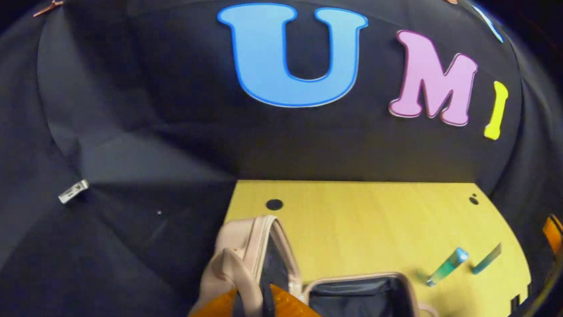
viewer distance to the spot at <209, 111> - 0.530 metres.
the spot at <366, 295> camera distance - 0.344 metres.
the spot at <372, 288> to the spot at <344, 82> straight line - 0.528 metres.
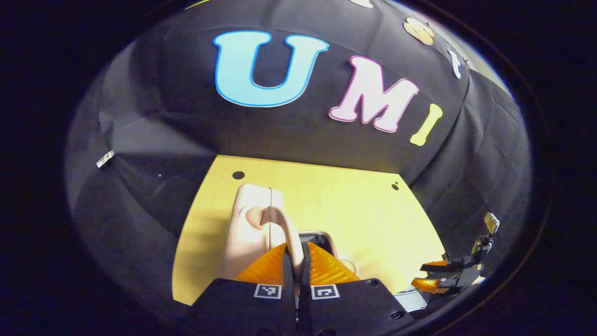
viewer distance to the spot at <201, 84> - 0.369 metres.
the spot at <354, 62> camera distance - 0.385 metres.
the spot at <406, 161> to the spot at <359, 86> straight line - 0.619 metres.
